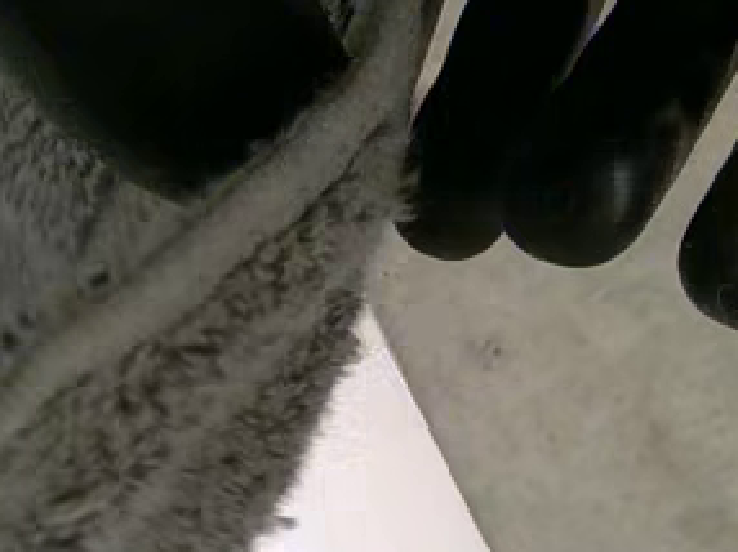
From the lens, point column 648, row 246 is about 28.1 inches away.
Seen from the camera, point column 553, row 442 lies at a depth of 29.4 inches.
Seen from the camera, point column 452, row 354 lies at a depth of 30.8 inches.
